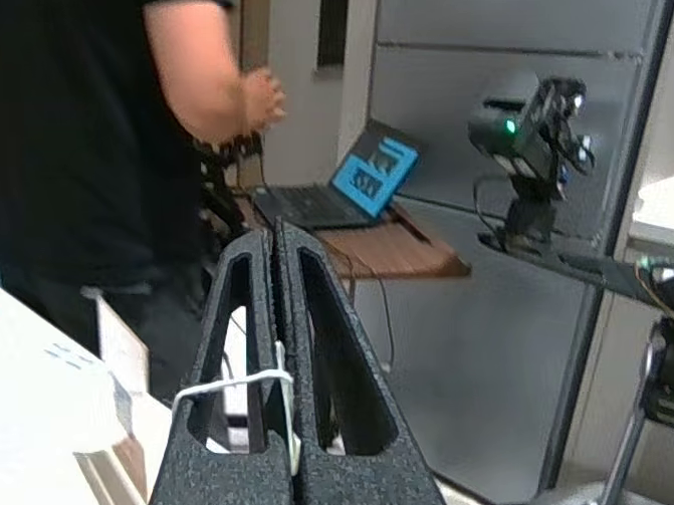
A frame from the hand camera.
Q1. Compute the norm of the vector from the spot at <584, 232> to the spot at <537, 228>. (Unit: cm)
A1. 22.3 centimetres.

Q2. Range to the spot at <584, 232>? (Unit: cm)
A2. 139.2 centimetres.

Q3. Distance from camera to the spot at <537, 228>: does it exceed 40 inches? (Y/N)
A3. Y.

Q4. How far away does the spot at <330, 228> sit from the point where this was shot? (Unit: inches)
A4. 52.2 inches.

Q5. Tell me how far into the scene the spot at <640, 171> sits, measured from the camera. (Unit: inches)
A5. 53.7 inches.

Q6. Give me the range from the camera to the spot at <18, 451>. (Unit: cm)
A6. 55.8 centimetres.

